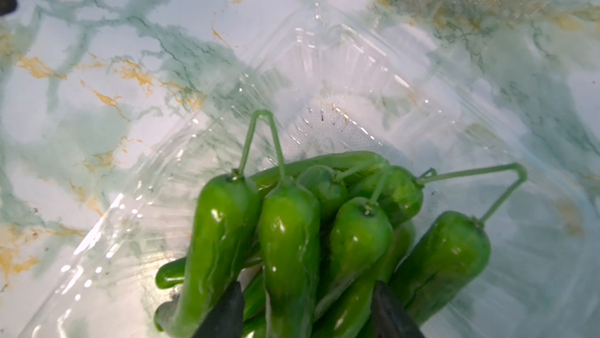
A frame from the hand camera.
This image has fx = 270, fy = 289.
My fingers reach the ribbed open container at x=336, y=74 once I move 2.1 cm right, 4.9 cm up and 10.1 cm forward.
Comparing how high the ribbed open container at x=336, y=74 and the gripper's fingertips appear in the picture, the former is higher.
